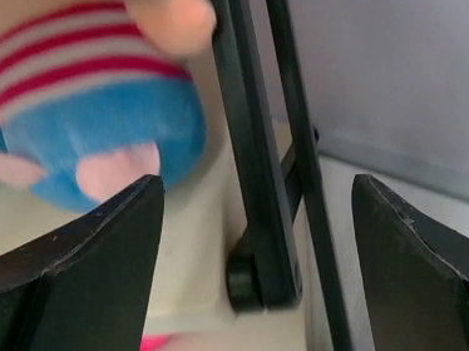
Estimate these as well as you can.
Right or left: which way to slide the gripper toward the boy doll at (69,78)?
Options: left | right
left
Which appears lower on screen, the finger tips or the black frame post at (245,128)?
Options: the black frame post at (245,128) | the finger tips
the finger tips
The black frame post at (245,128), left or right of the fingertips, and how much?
5 millimeters left
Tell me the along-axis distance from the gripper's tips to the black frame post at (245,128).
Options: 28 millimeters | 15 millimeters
28 millimeters
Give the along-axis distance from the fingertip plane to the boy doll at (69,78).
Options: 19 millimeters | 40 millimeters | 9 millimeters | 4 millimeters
40 millimeters
